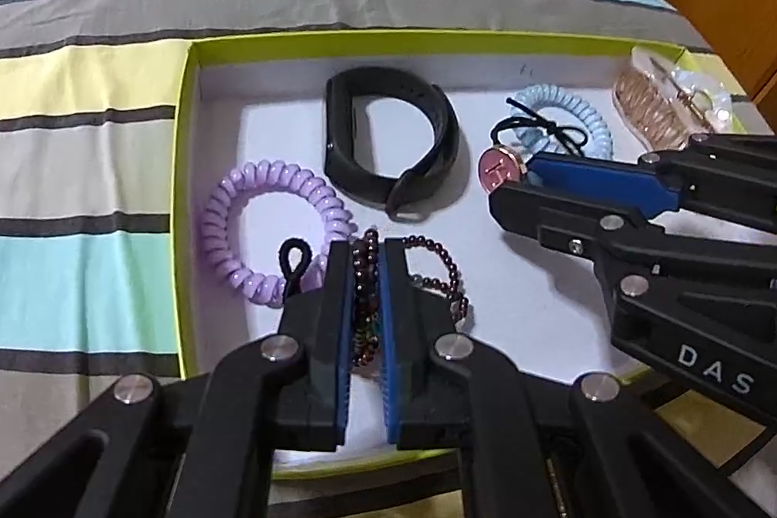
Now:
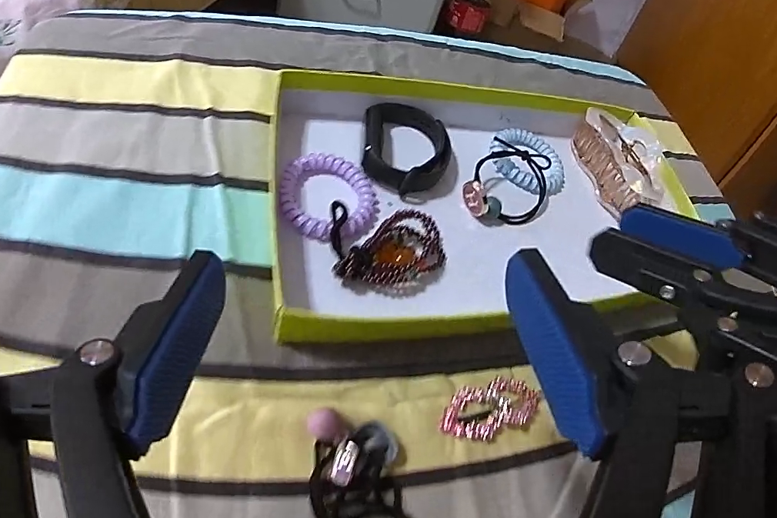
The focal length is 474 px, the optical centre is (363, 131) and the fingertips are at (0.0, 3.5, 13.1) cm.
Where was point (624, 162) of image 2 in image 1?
[691, 122]
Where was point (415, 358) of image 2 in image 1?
[426, 471]
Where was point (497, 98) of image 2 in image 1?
[510, 44]
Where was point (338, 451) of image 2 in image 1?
out of view
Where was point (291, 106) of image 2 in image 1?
[219, 89]
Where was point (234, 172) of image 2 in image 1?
[139, 206]
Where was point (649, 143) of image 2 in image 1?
[714, 92]
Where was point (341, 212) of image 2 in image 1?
[299, 257]
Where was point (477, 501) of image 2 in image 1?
out of view
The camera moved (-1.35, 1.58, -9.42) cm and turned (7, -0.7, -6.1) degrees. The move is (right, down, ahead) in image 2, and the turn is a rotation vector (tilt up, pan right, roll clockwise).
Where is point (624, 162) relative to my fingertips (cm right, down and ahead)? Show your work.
Same point in image 1: (691, 122)
Lens distortion: too large to triangulate
Depth ≈ 28.1 cm
Right of the camera ≈ 17.4 cm
Down from the camera ≈ 2.0 cm
From the fingertips = (right, down, depth) - fingertips = (17.4, 2.0, 28.1) - (0.0, 3.5, 13.1) = (17.4, -1.5, 15.0) cm
Would the fingertips close on that exact spot? no
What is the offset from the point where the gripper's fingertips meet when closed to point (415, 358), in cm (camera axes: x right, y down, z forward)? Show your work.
Same point in image 1: (426, 471)
Lens distortion: too large to triangulate
Depth ≈ 20.0 cm
Right of the camera ≈ 2.4 cm
Down from the camera ≈ 10.4 cm
From the fingertips = (right, down, depth) - fingertips = (2.4, 10.4, 20.0) - (0.0, 3.5, 13.1) = (2.4, 6.9, 6.9) cm
Would the fingertips close on that exact spot? no
